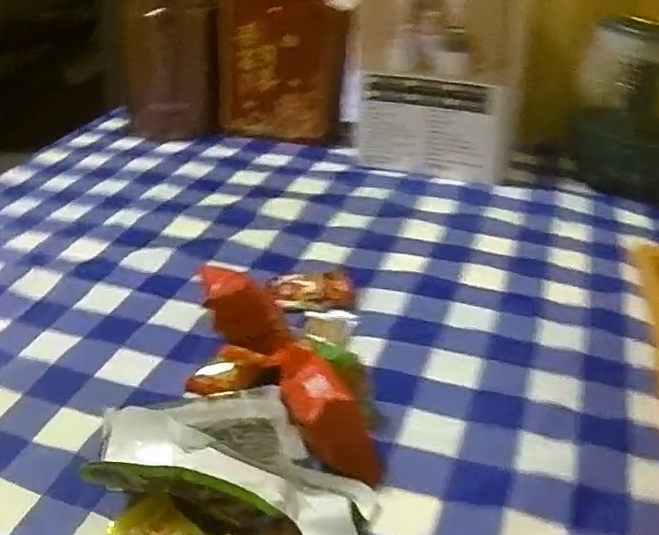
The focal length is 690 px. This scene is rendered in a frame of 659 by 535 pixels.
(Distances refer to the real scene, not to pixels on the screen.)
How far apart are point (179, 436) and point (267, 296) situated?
0.378ft

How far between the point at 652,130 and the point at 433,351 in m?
0.353

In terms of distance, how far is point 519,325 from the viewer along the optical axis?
405mm

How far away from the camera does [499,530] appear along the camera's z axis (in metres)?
0.262

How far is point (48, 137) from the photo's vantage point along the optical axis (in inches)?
38.33

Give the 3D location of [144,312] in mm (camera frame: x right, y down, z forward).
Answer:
(-111, 25, 413)

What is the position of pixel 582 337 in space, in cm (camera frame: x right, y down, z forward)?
(15.0, 3.7, 39.7)

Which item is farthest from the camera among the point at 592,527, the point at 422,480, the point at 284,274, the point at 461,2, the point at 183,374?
the point at 461,2

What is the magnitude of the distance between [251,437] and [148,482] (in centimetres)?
5.5

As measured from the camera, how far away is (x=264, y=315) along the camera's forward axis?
1.185 ft

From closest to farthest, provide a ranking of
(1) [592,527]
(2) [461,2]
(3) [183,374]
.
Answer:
1. (1) [592,527]
2. (3) [183,374]
3. (2) [461,2]

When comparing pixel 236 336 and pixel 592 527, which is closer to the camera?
pixel 592 527

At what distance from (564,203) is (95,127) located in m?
0.509

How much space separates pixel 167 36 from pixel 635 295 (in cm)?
49.4

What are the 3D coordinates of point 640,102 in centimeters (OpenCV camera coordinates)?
(27.0, -16.0, 57.1)

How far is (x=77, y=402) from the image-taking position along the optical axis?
13.20 inches

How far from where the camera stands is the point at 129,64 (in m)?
0.692

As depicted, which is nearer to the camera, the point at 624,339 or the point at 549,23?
the point at 624,339

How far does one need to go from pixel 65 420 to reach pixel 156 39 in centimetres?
46.3

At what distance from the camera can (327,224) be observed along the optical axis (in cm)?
53.2

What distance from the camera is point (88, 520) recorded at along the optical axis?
266 millimetres

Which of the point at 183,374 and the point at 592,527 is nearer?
the point at 592,527

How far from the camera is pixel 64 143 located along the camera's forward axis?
0.712 metres
